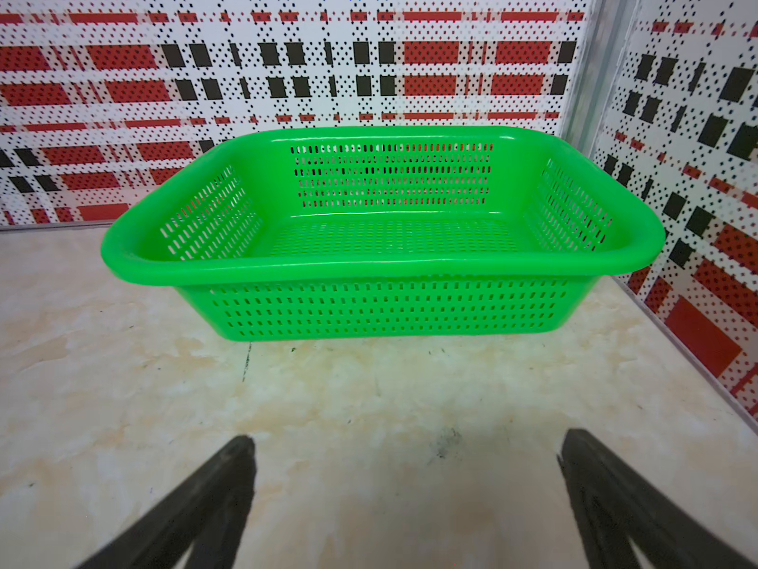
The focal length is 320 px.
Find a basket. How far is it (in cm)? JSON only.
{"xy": [380, 269], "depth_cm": 19.2}
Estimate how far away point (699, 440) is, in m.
0.211
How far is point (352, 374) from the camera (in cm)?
24.9
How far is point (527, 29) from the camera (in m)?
0.396
